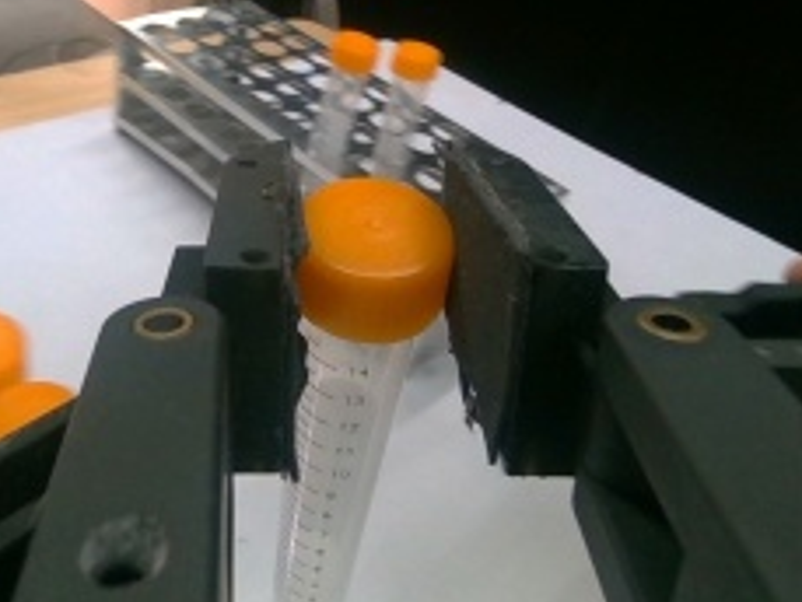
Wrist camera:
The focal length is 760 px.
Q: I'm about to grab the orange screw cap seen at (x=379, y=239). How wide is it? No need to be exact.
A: Roughly 0.02 meters.
